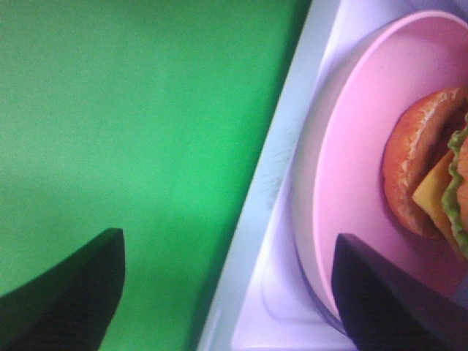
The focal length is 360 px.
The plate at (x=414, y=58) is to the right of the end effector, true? yes
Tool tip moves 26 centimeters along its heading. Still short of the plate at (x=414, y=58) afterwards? no
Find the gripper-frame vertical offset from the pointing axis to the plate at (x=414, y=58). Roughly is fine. Target offset 5 centimeters up.
